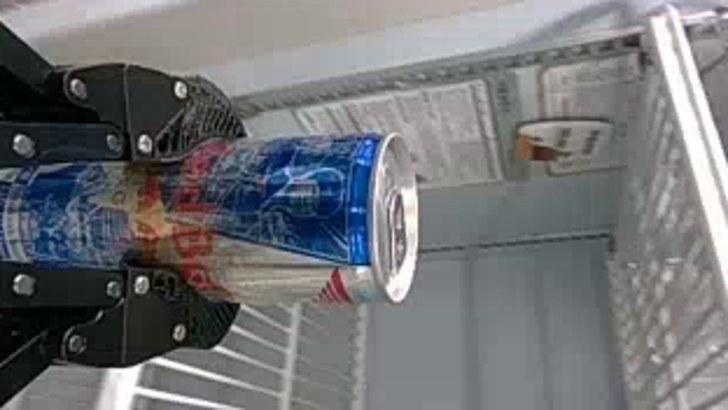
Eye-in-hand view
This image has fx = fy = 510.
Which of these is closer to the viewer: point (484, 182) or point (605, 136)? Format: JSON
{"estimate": "point (605, 136)"}
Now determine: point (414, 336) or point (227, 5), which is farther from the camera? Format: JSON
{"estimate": "point (414, 336)"}
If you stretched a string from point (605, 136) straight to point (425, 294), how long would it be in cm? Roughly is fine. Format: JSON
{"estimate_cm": 29}
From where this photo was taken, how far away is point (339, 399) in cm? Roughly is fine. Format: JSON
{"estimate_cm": 54}
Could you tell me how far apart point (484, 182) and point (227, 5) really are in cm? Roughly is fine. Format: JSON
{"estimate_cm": 26}
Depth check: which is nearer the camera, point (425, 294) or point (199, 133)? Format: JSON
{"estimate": "point (199, 133)"}
